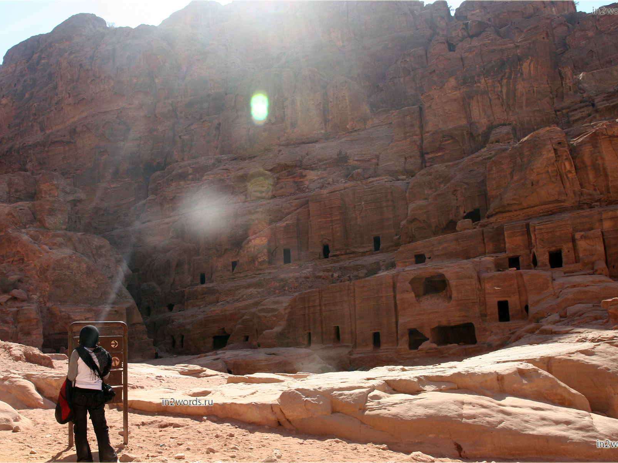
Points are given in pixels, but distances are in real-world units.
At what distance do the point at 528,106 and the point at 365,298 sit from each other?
28.1 m

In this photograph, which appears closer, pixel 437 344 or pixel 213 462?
pixel 213 462

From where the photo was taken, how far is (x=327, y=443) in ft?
34.1

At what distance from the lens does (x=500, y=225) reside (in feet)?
109

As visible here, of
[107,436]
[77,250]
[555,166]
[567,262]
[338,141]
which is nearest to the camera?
[107,436]

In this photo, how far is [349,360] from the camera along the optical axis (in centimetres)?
3019

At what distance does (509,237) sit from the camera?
3146 centimetres

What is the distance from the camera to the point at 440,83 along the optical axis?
178 feet

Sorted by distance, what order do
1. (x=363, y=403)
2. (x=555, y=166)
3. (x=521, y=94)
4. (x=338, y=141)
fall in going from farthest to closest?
(x=338, y=141), (x=521, y=94), (x=555, y=166), (x=363, y=403)

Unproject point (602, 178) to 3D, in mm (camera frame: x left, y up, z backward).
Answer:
(-16896, 3038, -33224)

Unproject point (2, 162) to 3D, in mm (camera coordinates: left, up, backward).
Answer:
(40629, 9154, -75807)

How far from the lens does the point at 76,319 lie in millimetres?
34152

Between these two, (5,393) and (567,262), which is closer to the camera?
(5,393)

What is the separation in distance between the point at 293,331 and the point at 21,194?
30.2m

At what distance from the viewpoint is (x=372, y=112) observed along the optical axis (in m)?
64.8

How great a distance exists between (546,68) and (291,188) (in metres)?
25.2

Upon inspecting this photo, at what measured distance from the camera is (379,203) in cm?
4499

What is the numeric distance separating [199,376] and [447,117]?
37.4 metres

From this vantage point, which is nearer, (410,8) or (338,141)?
(338,141)

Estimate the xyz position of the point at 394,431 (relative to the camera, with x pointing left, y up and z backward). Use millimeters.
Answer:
(-1573, -3691, -10617)

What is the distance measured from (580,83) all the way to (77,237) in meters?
42.9

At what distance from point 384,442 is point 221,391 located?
4.89m

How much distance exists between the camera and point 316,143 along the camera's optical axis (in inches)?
2438
